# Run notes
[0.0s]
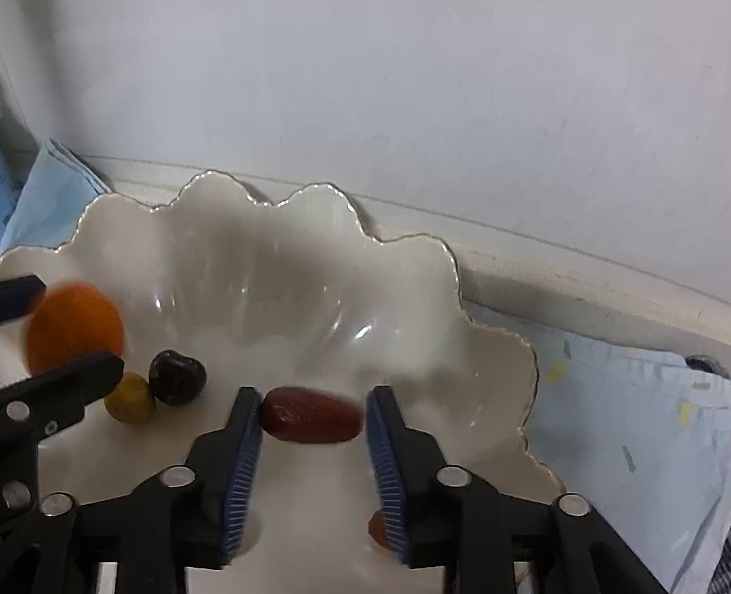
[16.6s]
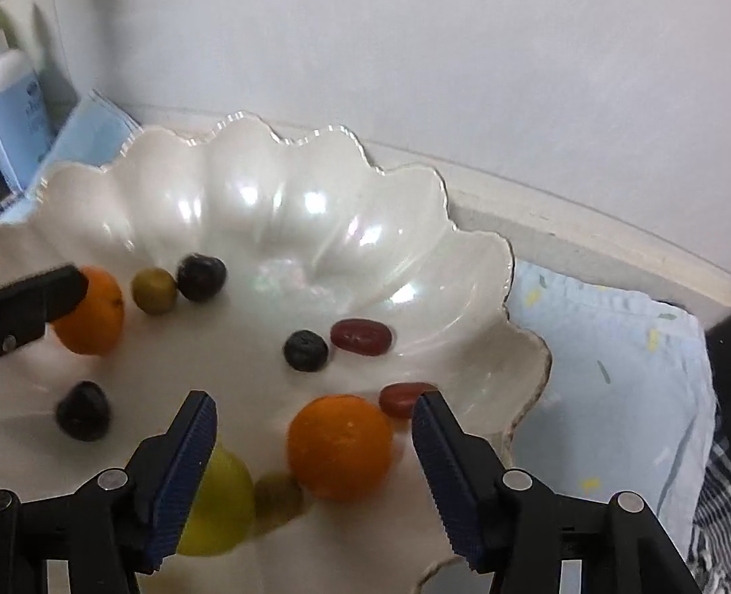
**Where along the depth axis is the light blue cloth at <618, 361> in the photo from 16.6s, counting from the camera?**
229 millimeters

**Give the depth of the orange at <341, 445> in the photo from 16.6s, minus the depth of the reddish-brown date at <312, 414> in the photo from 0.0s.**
39 millimeters

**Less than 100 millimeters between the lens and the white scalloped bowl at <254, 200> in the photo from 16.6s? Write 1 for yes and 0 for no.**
0

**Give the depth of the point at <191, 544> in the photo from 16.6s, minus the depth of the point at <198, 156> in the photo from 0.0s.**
-97 millimeters

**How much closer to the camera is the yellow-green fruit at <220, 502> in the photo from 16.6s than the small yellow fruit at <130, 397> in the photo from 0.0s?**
44 millimeters

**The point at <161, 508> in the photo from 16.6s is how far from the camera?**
67 millimeters

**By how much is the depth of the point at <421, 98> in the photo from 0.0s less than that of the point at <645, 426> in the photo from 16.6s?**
42 millimeters

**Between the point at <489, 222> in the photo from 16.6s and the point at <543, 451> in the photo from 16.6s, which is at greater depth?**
the point at <489, 222> in the photo from 16.6s

